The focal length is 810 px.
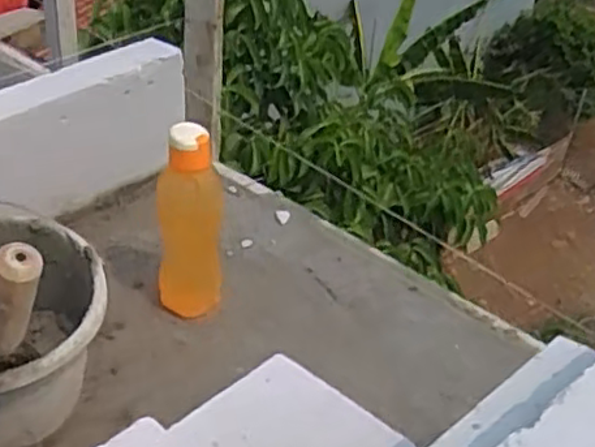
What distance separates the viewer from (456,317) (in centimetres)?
104.6

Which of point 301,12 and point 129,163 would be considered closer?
point 129,163

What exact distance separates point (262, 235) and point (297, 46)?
1.640 meters

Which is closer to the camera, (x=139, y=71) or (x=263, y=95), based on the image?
(x=139, y=71)

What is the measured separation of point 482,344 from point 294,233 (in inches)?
12.55

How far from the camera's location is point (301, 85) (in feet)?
9.221

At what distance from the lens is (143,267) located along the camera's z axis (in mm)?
1094

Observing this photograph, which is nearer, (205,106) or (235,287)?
(235,287)

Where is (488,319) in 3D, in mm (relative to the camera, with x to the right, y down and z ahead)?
(244, 123, 1044)

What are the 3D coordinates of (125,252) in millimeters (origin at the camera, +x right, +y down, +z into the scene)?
(-239, 40, 1117)

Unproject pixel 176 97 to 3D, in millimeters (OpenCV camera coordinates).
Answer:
(-175, -182, 1155)

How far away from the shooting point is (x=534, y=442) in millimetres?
495

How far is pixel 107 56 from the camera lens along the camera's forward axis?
3.865 feet

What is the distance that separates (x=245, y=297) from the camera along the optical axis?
3.502ft

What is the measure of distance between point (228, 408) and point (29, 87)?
539 mm

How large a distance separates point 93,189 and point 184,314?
278 millimetres

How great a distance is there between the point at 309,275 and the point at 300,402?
31.5cm

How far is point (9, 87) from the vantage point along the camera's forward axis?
3.444 ft

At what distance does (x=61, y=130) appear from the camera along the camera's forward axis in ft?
3.572

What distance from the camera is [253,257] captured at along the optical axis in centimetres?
112.3

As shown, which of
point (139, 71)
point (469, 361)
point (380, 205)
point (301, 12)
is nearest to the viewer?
point (469, 361)

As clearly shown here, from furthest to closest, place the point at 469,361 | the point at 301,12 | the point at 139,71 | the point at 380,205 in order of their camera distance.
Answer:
the point at 380,205
the point at 301,12
the point at 139,71
the point at 469,361

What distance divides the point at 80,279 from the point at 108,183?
0.995 ft
